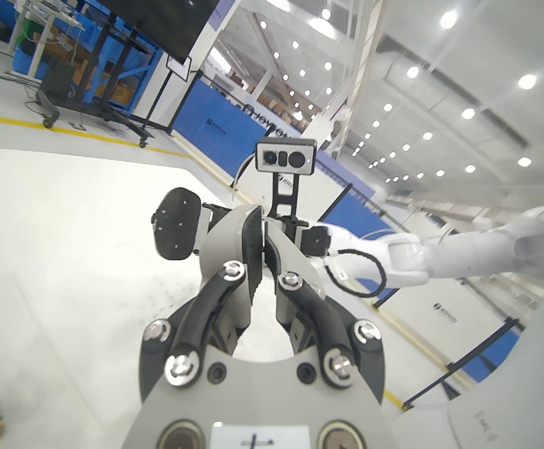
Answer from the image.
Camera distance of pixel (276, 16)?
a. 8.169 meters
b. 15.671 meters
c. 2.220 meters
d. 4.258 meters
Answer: d
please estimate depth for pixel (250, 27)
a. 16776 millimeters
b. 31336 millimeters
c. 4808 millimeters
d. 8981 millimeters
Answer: c
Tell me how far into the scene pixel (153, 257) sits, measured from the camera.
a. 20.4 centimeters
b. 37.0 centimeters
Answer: b
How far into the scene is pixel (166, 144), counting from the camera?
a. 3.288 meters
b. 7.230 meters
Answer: a
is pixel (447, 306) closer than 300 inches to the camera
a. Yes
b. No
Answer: a
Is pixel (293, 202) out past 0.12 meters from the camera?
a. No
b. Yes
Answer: b
